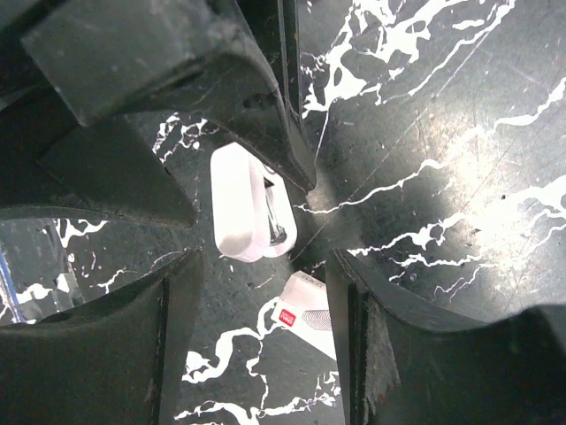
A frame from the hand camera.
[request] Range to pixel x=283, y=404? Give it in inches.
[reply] 8.2 inches
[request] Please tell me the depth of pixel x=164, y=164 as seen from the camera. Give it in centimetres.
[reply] 22.8 centimetres
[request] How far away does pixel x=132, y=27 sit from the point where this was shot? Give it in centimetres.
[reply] 4.0 centimetres
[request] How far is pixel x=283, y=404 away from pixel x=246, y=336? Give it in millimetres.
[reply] 46 millimetres
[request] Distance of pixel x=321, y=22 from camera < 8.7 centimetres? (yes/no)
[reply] no
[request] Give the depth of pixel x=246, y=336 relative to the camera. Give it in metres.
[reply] 0.215 metres
